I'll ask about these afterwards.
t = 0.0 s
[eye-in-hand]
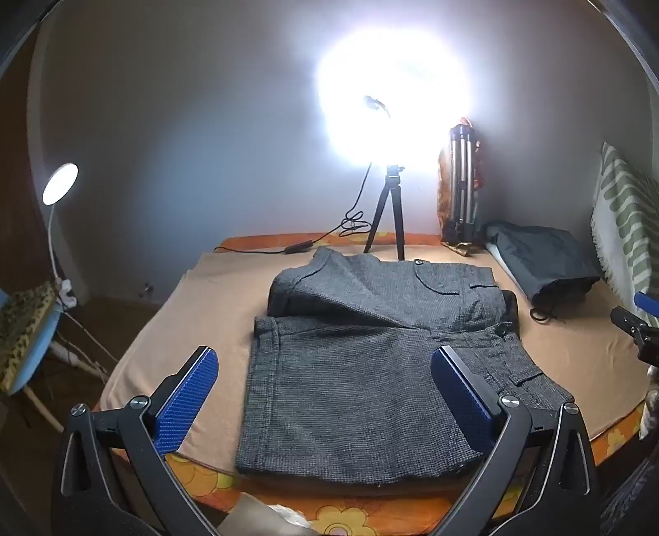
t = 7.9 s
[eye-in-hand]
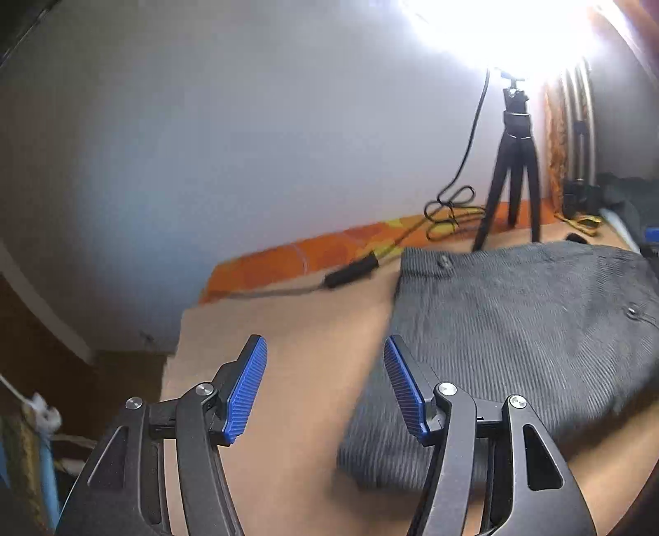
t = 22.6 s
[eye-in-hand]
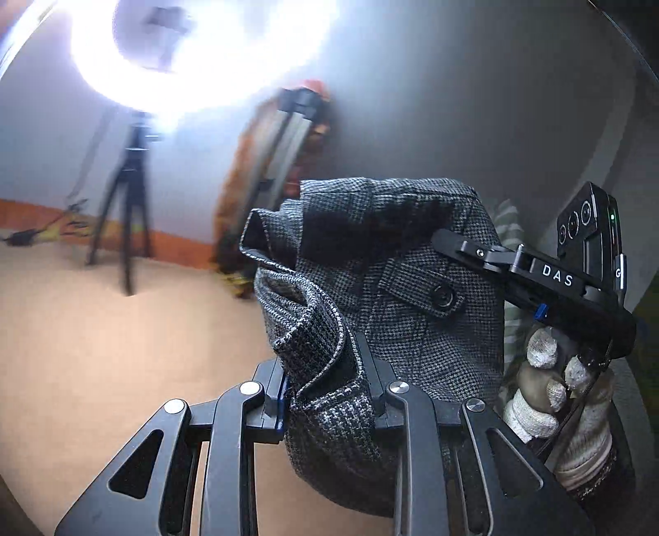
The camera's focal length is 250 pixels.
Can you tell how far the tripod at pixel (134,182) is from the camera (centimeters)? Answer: 18.5 cm
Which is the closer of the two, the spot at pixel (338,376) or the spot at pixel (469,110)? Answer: The spot at pixel (338,376)
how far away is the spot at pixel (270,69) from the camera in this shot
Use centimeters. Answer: 23.5 cm
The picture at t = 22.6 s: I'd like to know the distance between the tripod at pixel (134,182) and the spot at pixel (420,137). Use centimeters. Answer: 42.2 cm
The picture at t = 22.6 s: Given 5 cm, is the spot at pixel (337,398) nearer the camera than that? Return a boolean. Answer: False
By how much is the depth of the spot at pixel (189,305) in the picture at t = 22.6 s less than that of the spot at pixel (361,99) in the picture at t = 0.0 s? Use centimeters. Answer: 14.4 cm
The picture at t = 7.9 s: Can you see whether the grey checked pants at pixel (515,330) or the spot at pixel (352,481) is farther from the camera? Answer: The grey checked pants at pixel (515,330)
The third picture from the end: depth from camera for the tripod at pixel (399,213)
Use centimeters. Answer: 46.4 cm
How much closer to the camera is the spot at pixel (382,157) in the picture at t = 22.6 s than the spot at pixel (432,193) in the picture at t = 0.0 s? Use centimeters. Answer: 15.1 cm
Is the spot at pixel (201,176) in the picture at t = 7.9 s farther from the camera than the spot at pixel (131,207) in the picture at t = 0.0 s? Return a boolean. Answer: False
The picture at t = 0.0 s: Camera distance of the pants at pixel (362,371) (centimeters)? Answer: 27.5 cm
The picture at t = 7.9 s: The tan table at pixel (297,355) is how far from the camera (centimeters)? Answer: 23.6 cm
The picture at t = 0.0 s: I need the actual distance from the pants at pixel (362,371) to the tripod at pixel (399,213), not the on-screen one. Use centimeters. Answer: 31.4 cm
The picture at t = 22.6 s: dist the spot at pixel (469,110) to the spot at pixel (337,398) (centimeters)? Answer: 51.7 cm
